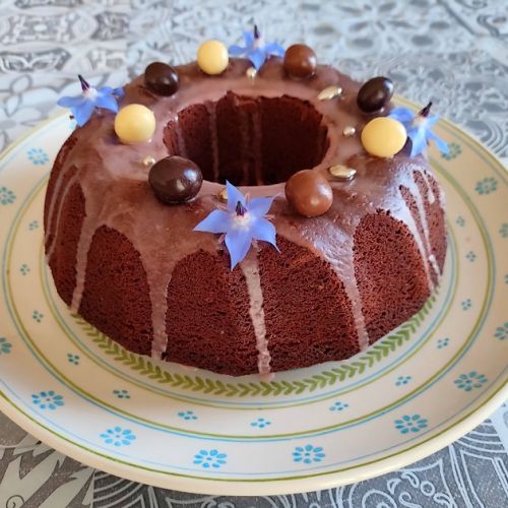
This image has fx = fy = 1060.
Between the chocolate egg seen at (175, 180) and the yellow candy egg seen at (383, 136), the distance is 118 millimeters.
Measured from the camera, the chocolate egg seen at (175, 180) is 534 millimeters away.
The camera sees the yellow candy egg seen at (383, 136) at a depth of 571 millimeters.
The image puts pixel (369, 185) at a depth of 561 millimeters.
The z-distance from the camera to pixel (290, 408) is 552 millimeters.
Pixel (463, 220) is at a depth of 655 millimeters.
